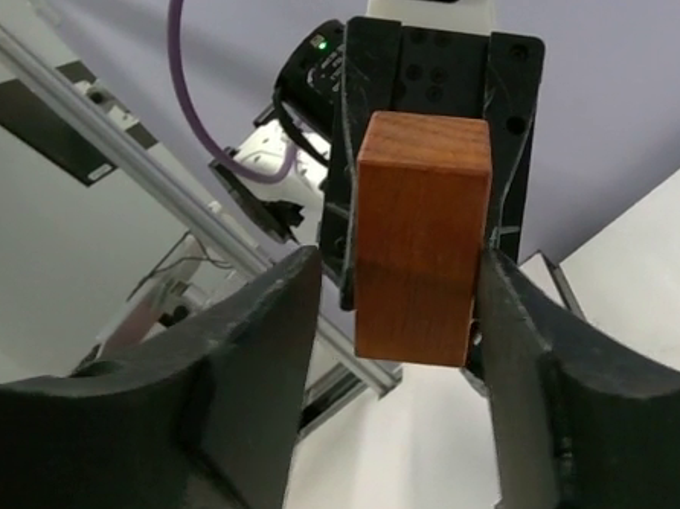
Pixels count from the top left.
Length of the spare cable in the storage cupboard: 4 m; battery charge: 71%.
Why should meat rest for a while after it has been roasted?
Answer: Resting lets the juices settle back through the meat, so fewer run out when it's carved.
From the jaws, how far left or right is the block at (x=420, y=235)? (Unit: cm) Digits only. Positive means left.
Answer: -0.6
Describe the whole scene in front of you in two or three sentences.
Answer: Your dark fingers are at the bottom of the view, on either side of a reddish-brown wooden block. Behind the block is a black gripper on a white mount, with a purple cable curving beside it. The background has pale walls, a long metal rail running diagonally and white surfaces.
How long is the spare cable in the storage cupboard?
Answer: The spare cable is 4 m long.
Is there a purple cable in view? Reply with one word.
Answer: Yes
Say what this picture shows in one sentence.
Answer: A reddish-brown wooden block is held up between two dark gripper fingers, with another black gripper right behind it.
